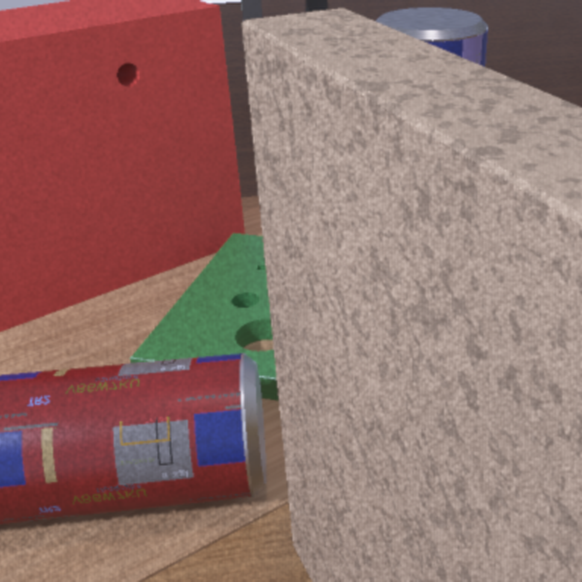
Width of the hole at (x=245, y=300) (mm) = 14mm
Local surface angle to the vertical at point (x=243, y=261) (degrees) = 90°
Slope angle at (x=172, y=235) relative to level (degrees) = 90°
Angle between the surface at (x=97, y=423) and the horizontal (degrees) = 37°
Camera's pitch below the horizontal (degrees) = 32°
